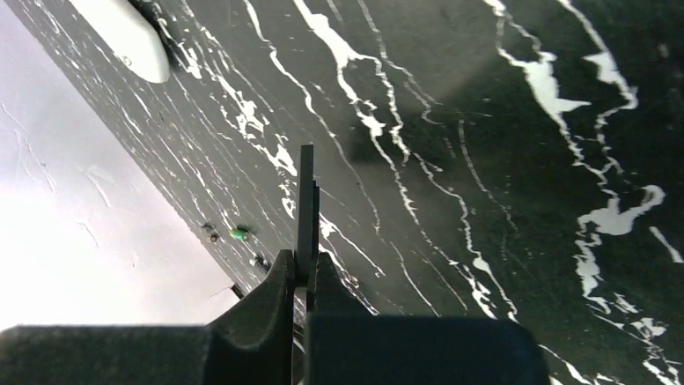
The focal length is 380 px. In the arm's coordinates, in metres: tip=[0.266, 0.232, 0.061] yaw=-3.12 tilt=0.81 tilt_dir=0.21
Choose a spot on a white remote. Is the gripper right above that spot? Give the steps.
White remote: at (116, 21)
Where the gripper would land: (385, 191)
Gap right in the picture ≈ -0.197 m
Gap up in the picture ≈ 0.003 m
Picture right, in the arm's axes = (cos(yaw), sin(yaw)) = (cos(-3.12), sin(-3.12)) = (-1.000, -0.022)
Picture up, in the arm's axes = (-sin(yaw), cos(yaw)) = (0.022, -1.000)
Move = gap right × picture right + gap up × picture up = -0.197 × (-1.000, -0.022) + 0.003 × (0.022, -1.000) = (0.197, 0.001) m
Target = tip + move = (0.266, 0.232) + (0.197, 0.001) = (0.463, 0.233) m
Length of the move = √(0.197² + 0.001²) = 0.197 m
Lined up (within 0.02 m)? 0.197 ≥ 0.02, so no
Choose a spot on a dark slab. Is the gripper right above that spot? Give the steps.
Dark slab: at (495, 116)
Where the gripper would land: (385, 191)
Gap right in the picture ≈ 0.027 m
Gap up in the picture ≈ 0.062 m
Picture right, in the arm's axes = (cos(yaw), sin(yaw)) = (cos(-3.12), sin(-3.12)) = (-1.000, -0.022)
Picture up, in the arm's axes = (-sin(yaw), cos(yaw)) = (0.022, -1.000)
Move = gap right × picture right + gap up × picture up = 0.027 × (-1.000, -0.022) + 0.062 × (0.022, -1.000) = (-0.026, -0.063) m
Target = tip + move = (0.266, 0.232) + (-0.026, -0.063) = (0.240, 0.169) m
Length of the move = √((-0.026)² + (-0.063)²) = 0.068 m
Lined up (within 0.02 m)? 0.068 ≥ 0.02, so no
